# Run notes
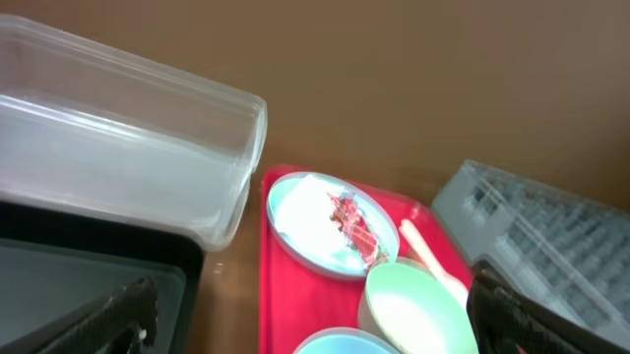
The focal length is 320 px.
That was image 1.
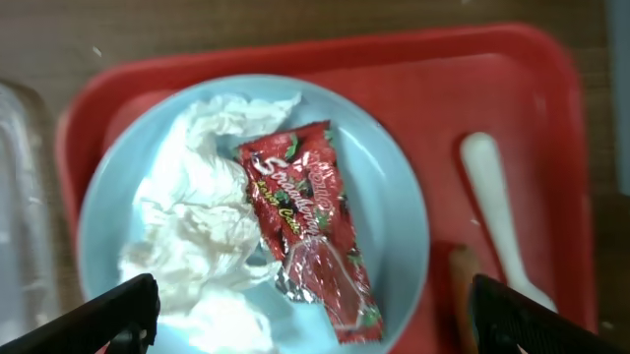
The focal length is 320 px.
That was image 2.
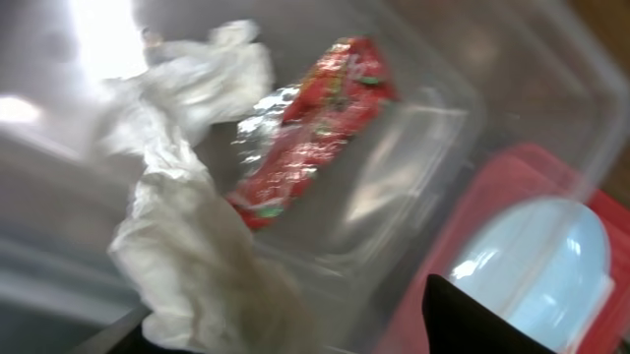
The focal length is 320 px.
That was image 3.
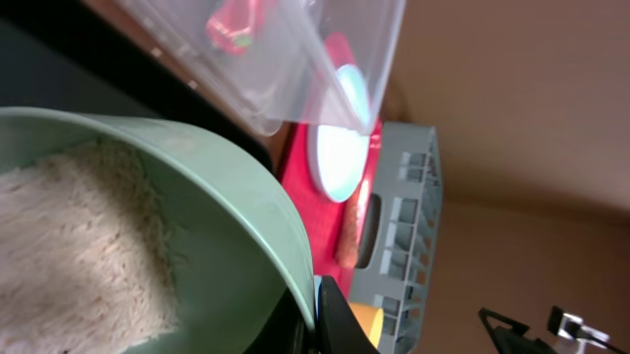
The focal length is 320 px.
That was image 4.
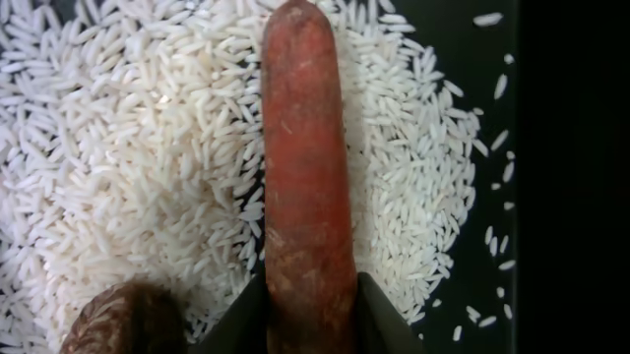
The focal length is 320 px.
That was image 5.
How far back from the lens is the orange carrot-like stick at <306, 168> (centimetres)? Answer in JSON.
{"value_cm": 7.1}
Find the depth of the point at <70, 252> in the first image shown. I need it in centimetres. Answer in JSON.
{"value_cm": 27.0}
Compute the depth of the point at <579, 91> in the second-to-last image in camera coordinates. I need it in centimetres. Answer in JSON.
{"value_cm": 57.3}
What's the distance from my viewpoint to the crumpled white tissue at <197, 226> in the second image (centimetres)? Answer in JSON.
{"value_cm": 18.7}
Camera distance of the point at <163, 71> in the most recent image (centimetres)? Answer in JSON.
{"value_cm": 8.0}
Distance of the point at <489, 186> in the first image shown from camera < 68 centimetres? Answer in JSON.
{"value": true}
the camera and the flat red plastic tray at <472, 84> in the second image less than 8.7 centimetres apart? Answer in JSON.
{"value": false}
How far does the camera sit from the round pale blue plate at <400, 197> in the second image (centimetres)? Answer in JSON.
{"value_cm": 19.7}
